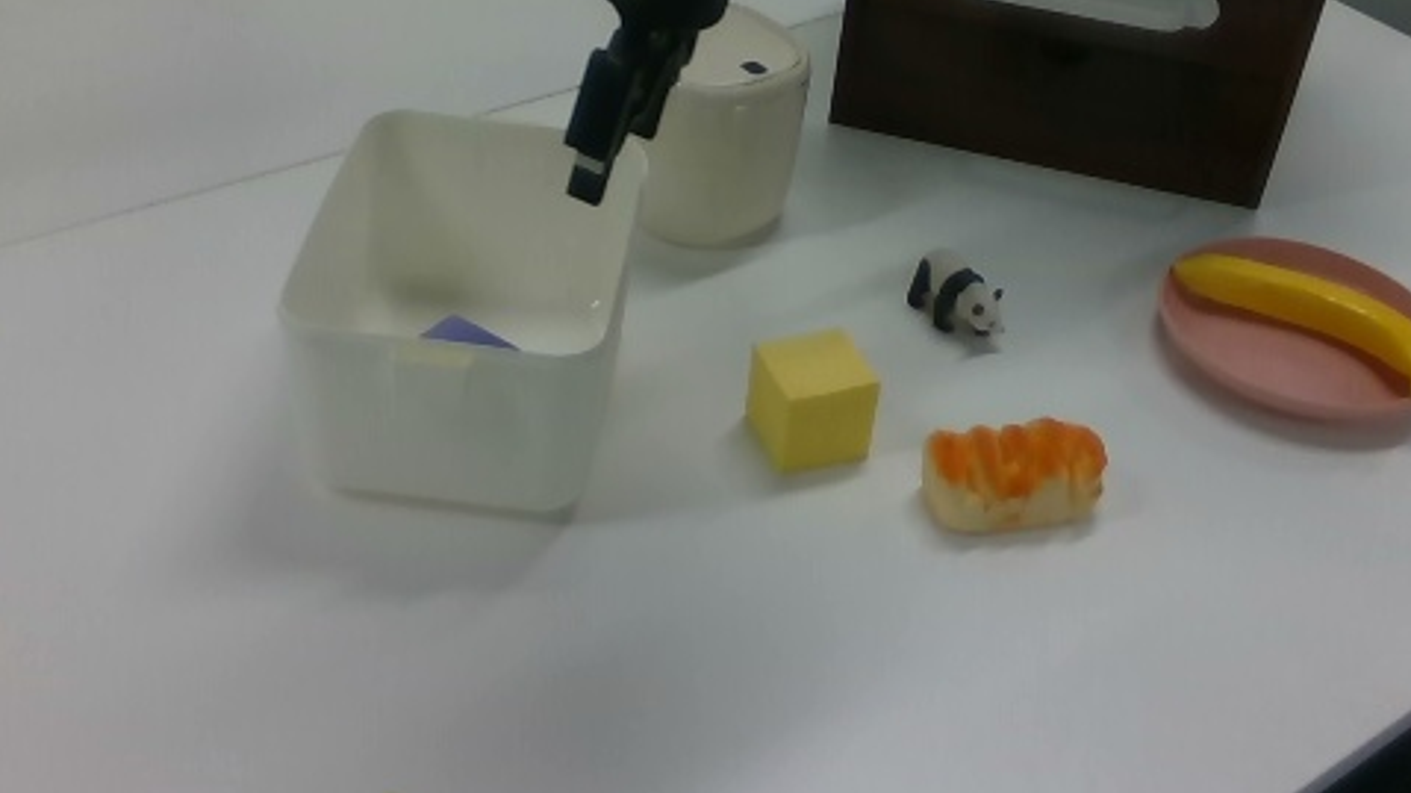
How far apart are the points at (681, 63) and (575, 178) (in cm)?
9.7
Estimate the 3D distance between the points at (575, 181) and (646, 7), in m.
0.112
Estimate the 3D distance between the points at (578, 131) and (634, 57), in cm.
5.1
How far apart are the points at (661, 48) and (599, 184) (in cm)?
8.5
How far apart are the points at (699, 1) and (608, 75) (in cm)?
6.4
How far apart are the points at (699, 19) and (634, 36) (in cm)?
3.7
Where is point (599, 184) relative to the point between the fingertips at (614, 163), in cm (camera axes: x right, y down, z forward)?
-0.6, 1.3, -5.0
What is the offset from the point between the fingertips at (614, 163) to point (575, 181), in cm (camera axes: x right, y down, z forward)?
-1.9, 1.1, -5.4
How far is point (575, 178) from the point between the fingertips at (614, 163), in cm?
5.9
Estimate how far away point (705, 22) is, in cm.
98.5
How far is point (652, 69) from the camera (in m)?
1.005
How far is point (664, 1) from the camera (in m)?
0.968
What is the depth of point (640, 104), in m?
1.002
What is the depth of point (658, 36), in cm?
99.0
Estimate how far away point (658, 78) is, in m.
1.005
